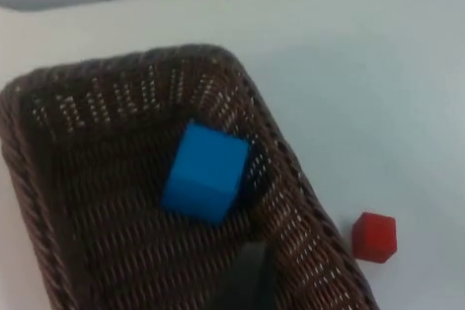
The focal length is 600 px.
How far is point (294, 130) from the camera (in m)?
0.574
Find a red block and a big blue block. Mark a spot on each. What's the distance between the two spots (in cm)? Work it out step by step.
Red block: pixel (374, 235), depth ≈ 49.3 cm
Big blue block: pixel (205, 172), depth ≈ 43.9 cm
Difference across the image ≈ 14.2 cm
Depth difference = 49.3 - 43.9 = 5.4 cm
Distance = √(difference across the image² + depth difference²) = √(14.2² + 5.4²) = 15.2 cm
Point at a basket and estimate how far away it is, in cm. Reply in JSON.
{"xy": [90, 264], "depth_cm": 43.5}
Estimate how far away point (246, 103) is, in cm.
49.2
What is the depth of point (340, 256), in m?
0.431
